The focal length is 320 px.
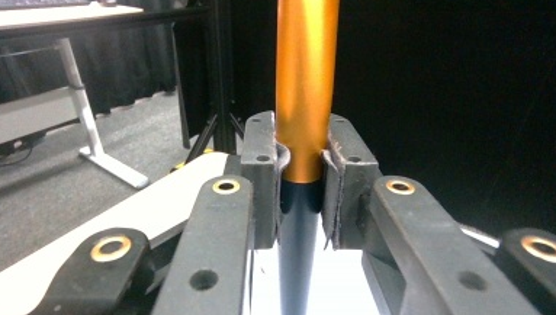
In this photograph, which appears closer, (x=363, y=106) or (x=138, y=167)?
(x=363, y=106)

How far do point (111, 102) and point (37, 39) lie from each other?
137.4 cm

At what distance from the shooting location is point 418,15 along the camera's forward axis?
76.2 cm

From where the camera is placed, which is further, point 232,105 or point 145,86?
point 145,86

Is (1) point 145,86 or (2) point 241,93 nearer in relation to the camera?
(2) point 241,93

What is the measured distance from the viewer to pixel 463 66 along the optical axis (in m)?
0.750

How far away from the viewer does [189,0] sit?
42.94 inches

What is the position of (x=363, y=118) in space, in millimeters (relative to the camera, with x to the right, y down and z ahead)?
(255, -117, 941)

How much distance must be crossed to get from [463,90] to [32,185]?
174.4 centimetres

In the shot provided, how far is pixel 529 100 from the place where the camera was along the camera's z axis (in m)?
0.707

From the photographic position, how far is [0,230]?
1189 millimetres

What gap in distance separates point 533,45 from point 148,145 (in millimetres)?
1688

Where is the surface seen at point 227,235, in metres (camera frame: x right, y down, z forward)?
(-0.009, 0.015, 0.059)

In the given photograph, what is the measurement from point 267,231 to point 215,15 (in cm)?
105.0

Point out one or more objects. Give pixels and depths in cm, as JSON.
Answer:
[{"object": "brush", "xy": [308, 66], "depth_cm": 8.6}]

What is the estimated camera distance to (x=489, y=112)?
75.7 centimetres

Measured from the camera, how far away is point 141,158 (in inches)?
64.61

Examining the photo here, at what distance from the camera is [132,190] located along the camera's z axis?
1418 millimetres
